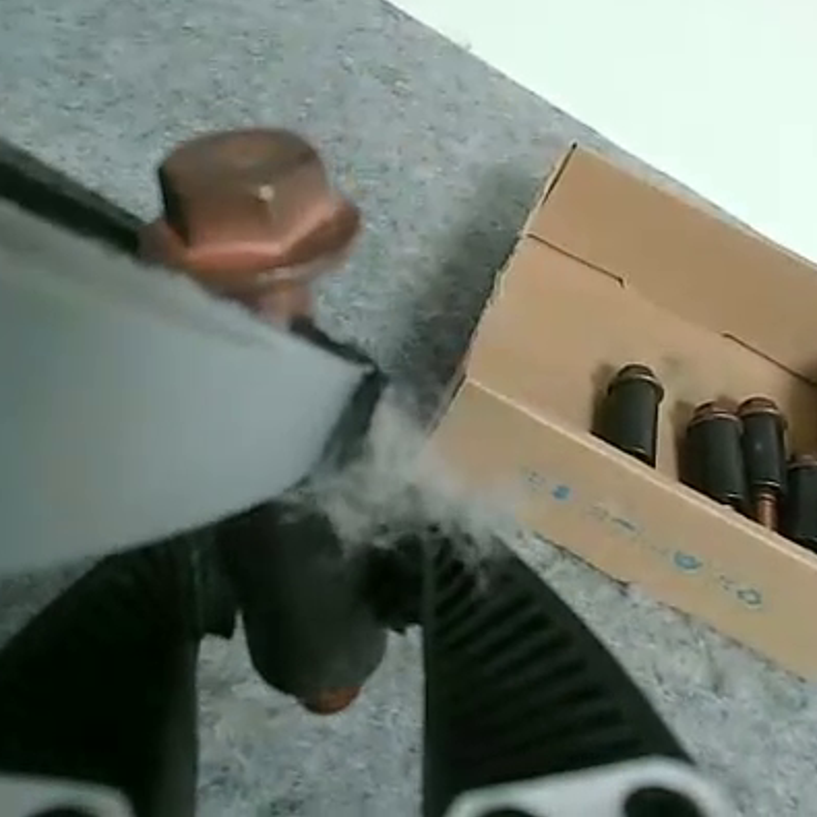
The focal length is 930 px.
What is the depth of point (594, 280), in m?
0.41
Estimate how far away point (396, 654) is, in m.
0.27
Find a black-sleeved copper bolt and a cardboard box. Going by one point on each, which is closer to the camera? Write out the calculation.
Black-sleeved copper bolt: at (627, 416), depth ≈ 33.8 cm
Cardboard box: at (623, 271), depth ≈ 40.7 cm
Depths: 33.8 < 40.7
Answer: black-sleeved copper bolt
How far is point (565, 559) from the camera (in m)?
0.31
